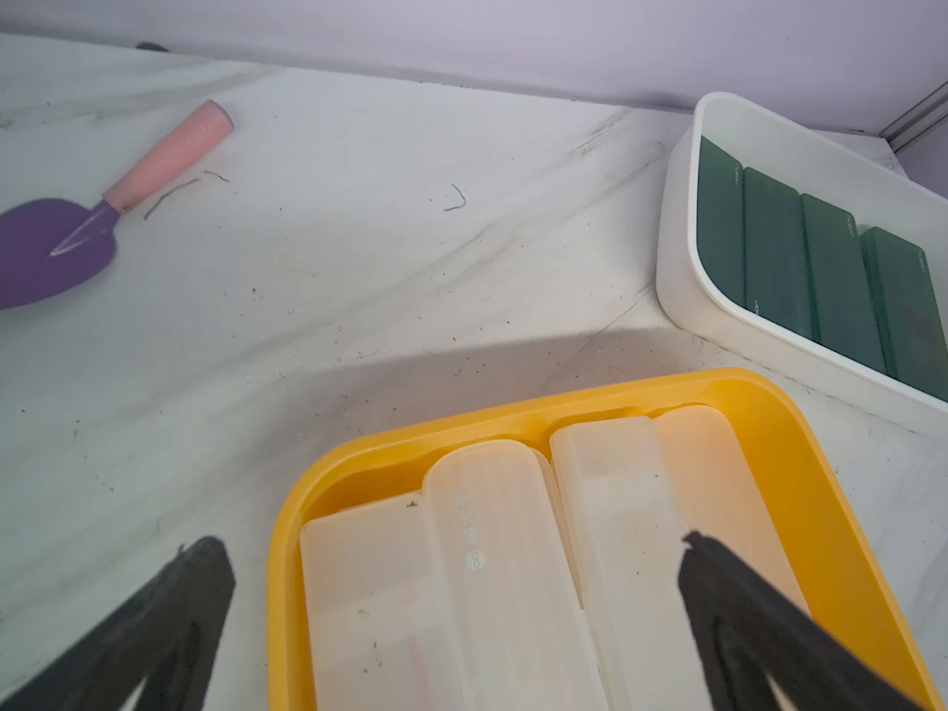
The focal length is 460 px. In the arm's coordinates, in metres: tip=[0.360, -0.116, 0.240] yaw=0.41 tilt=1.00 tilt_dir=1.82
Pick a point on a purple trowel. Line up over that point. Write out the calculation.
Purple trowel: at (47, 244)
Where the gripper would land: (387, 573)
Gap right in the picture ≈ -0.236 m
Gap up in the picture ≈ 0.181 m
Picture right, in the arm's axes = (cos(yaw), sin(yaw)) = (cos(0.41), sin(0.41)) = (0.917, 0.399)
Picture up, in the arm's axes = (-sin(yaw), cos(yaw)) = (-0.399, 0.917)
Move = gap right × picture right + gap up × picture up = -0.236 × (0.917, 0.399) + 0.181 × (-0.399, 0.917) = (-0.289, 0.072) m
Target = tip + move = (0.360, -0.116) + (-0.289, 0.072) = (0.071, -0.044) m
Length of the move = √((-0.289)² + 0.072²) = 0.298 m
Lined up before the move (within 0.02 m)? 0.298 ≥ 0.02, so no
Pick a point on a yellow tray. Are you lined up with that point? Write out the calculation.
Yellow tray: at (377, 468)
Where the gripper would land: (387, 573)
Gap right in the picture ≈ -0.010 m
Gap up in the picture ≈ 0.048 m
Picture right, in the arm's axes = (cos(yaw), sin(yaw)) = (cos(0.41), sin(0.41)) = (0.917, 0.399)
Picture up, in the arm's axes = (-sin(yaw), cos(yaw)) = (-0.399, 0.917)
Move = gap right × picture right + gap up × picture up = -0.010 × (0.917, 0.399) + 0.048 × (-0.399, 0.917) = (-0.028, 0.040) m
Target = tip + move = (0.360, -0.116) + (-0.028, 0.040) = (0.332, -0.076) m
Length of the move = √((-0.028)² + 0.040²) = 0.049 m
Lined up (within 0.02 m)? 0.049 ≥ 0.02, so no
